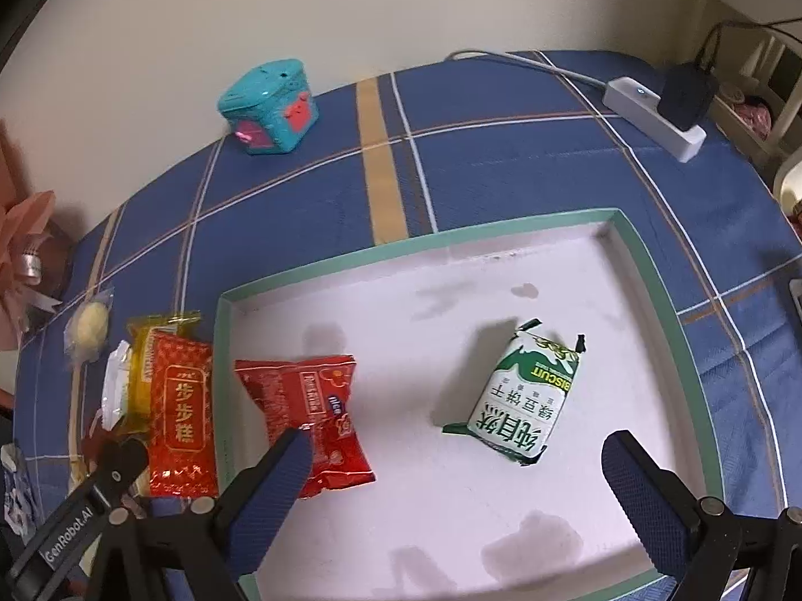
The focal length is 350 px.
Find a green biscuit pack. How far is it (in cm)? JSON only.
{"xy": [521, 387], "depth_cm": 17.6}
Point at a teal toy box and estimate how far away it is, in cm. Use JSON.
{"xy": [271, 104], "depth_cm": 24.6}
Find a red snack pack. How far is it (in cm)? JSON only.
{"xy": [310, 405], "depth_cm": 16.8}
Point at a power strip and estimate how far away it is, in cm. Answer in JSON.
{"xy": [656, 115], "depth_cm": 26.1}
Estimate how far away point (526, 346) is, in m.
0.18
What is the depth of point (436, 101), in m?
0.31
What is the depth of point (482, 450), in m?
0.19
